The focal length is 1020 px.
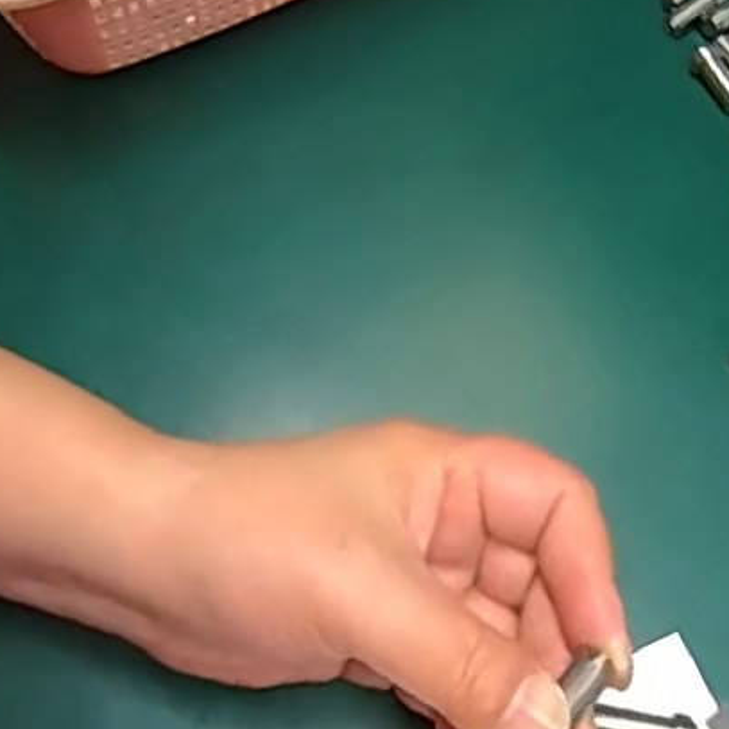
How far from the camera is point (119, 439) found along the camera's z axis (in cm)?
25.8

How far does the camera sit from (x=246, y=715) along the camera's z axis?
291mm

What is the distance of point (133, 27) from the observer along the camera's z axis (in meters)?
0.36

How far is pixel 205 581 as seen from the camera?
0.24 m

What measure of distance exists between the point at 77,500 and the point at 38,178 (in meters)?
0.20

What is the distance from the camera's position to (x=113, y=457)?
25.3 cm

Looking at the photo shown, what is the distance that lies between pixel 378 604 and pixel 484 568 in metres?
0.04

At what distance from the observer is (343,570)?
0.756 feet

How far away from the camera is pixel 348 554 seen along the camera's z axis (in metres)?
0.23

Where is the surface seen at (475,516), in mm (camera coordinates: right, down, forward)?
(27, 35, 257)

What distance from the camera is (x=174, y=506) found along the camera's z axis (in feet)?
0.81

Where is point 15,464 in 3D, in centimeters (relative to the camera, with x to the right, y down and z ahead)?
(-8.2, 2.2, 25.4)

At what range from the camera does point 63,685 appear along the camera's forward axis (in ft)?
0.97

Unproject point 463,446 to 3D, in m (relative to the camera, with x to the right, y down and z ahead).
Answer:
(0.025, 0.019, 0.260)
